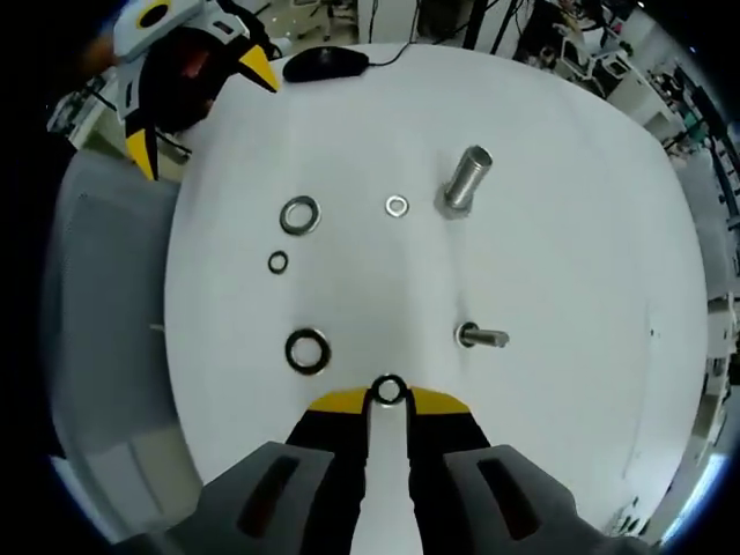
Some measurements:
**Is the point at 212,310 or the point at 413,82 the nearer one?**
The point at 212,310.

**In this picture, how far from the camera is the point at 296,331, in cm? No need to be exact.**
17 cm.

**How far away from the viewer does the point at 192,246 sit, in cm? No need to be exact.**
19 cm.

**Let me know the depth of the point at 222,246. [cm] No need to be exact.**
19 cm.

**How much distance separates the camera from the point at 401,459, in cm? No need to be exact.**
16 cm.

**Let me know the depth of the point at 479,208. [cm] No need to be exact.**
19 cm.

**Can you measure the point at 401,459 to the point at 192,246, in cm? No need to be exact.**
27 cm.

